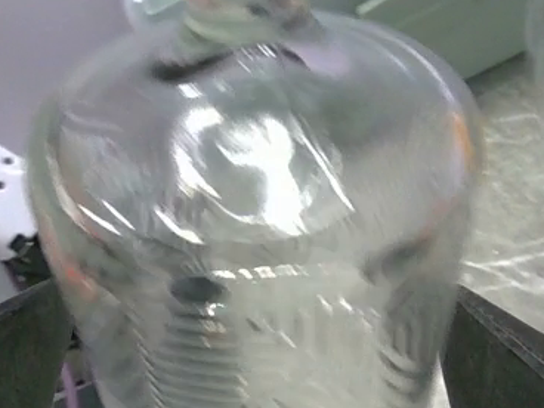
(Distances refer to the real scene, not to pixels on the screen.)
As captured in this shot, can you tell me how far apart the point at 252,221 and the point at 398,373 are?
0.038 m

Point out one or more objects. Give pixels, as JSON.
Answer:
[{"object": "wine glass", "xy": [257, 250]}]

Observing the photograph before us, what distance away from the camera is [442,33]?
1.734 feet

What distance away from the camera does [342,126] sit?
8.6 cm

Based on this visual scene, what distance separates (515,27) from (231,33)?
20.92 inches

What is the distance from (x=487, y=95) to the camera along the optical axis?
0.578m

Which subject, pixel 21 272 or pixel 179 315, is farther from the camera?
pixel 21 272

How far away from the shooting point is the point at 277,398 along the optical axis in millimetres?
93

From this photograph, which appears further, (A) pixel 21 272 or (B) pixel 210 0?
(A) pixel 21 272

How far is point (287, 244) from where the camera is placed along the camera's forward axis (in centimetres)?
8.0

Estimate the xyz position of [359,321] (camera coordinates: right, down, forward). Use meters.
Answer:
(0.012, 0.016, 0.089)

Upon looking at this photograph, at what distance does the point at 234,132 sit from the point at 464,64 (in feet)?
1.727

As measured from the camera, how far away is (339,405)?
3.82 inches

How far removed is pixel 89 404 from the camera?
1.701ft

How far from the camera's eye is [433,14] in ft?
1.666

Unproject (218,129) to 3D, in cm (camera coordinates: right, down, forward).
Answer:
(-0.7, -1.0, 8.7)
